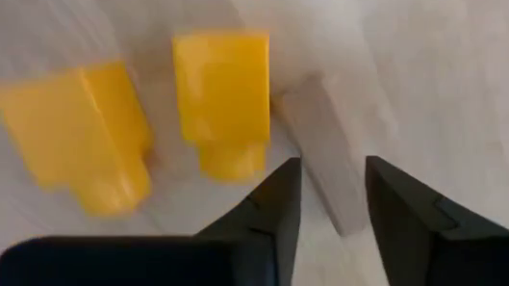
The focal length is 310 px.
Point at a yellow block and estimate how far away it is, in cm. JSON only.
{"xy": [72, 116], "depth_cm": 10.2}
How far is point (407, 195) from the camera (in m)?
0.075
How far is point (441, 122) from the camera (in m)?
0.151
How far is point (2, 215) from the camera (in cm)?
14.2
